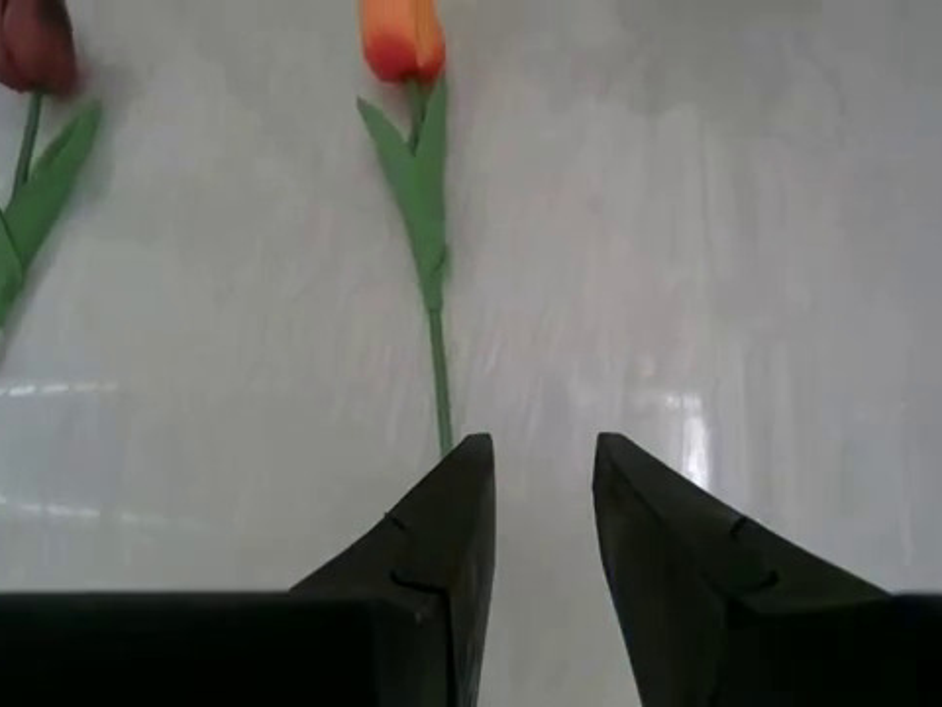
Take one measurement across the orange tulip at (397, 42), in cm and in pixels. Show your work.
Real size ≈ 3.4 cm
Edge pixels: (364, 42), (444, 42)
Apparent size = 444 - 364 = 80 px
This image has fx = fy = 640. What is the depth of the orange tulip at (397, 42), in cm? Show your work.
Distance from the camera = focal length · real size / apparent size = 640 · 3.4 / 80 = 27.2 cm
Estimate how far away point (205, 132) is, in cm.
29.5
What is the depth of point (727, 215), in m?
0.254
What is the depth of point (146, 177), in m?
0.291
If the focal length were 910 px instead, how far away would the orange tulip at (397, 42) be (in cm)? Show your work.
Distance from the camera = focal length · real size / apparent size = 910 · 3.4 / 80 = 38.7 cm
